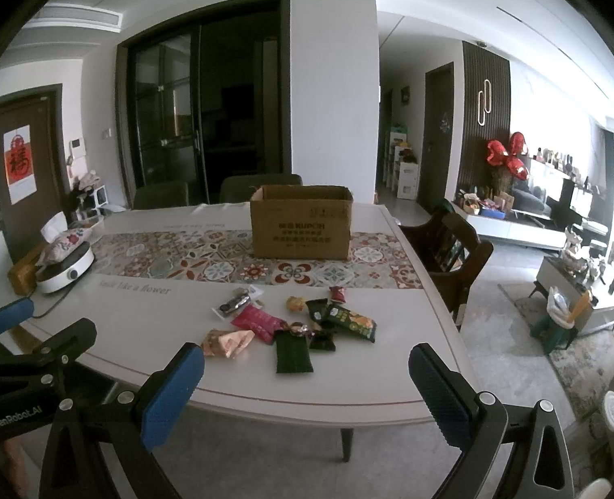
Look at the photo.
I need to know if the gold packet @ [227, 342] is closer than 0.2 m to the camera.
no
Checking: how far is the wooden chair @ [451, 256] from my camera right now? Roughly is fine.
0.8 m
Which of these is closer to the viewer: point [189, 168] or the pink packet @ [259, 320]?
the pink packet @ [259, 320]
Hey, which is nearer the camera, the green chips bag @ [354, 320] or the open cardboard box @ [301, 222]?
the green chips bag
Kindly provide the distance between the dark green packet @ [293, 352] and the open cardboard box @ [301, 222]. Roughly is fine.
0.3 m
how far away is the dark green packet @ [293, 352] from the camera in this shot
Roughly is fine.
0.4 m
